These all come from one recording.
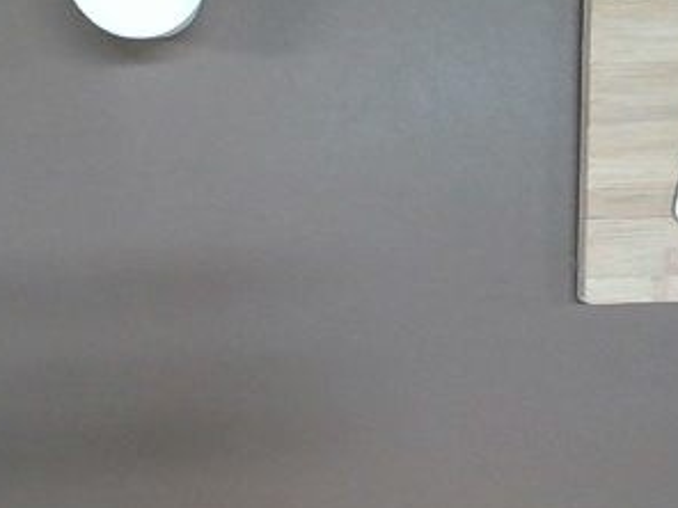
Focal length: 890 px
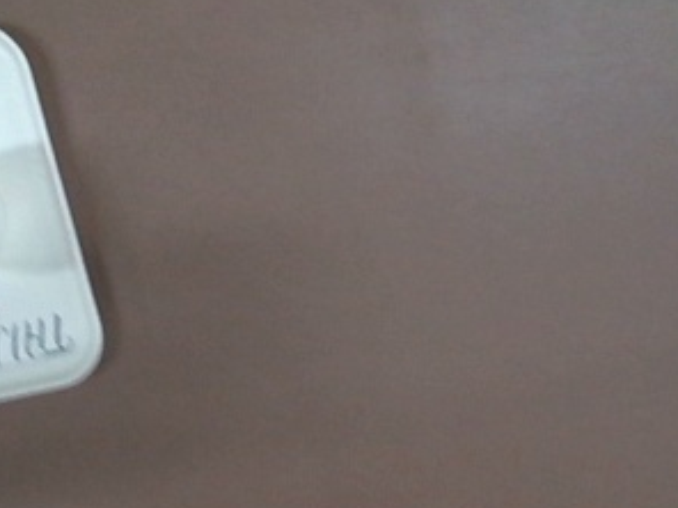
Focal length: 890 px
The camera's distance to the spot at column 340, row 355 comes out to 55.1 centimeters.
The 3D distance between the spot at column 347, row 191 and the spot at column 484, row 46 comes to 11.4 centimeters.
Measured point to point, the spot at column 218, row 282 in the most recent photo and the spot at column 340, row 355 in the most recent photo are 8.8 centimeters apart.
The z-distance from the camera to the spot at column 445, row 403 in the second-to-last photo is 58.8 centimeters.
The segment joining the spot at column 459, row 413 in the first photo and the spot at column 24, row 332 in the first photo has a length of 29.3 centimeters.
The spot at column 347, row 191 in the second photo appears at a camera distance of 54.1 centimeters.
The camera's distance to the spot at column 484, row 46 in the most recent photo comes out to 53.3 centimeters.
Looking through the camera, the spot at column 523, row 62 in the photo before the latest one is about 56.9 centimeters away.
